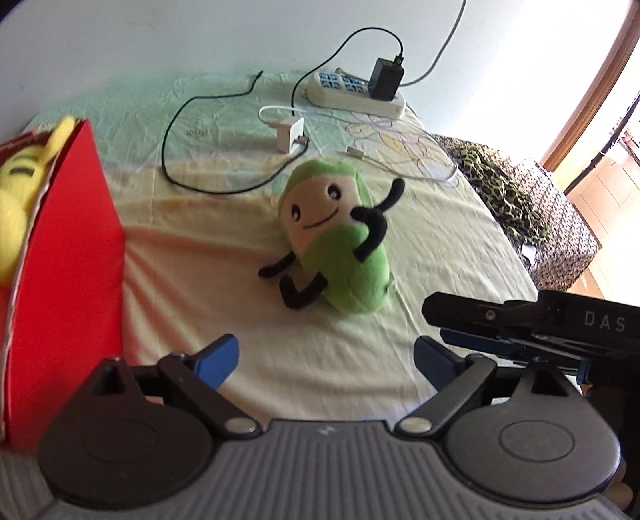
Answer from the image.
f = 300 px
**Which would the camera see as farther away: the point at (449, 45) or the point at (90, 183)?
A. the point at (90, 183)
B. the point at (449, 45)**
B

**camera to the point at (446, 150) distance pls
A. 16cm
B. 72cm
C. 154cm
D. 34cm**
B

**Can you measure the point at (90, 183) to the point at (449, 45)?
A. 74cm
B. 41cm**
A

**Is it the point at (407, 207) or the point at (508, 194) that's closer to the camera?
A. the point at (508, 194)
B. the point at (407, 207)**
B

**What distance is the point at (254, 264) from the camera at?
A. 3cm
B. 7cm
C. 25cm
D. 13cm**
C

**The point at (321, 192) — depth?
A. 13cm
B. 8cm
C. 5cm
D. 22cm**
D

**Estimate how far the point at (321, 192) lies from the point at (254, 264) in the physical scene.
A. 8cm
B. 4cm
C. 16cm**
A

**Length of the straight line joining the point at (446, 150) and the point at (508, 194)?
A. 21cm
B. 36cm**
A

